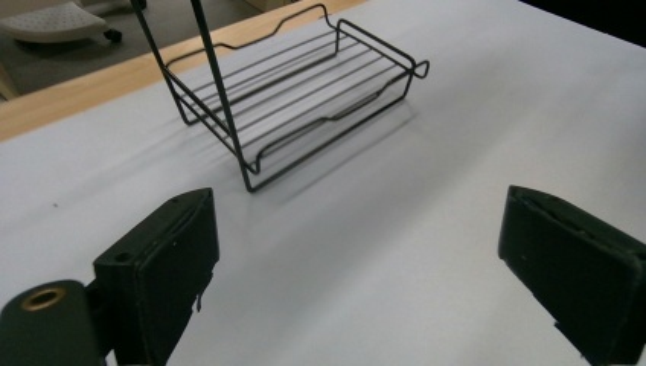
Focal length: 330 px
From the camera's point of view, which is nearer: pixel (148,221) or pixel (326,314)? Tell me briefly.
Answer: Pixel (148,221) is nearer the lens.
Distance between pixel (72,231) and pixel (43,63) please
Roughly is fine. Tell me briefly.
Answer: Just about 164 cm.
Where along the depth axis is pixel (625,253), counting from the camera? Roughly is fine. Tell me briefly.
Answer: I'd estimate 6 cm.
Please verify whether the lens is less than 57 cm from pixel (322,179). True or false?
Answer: True.
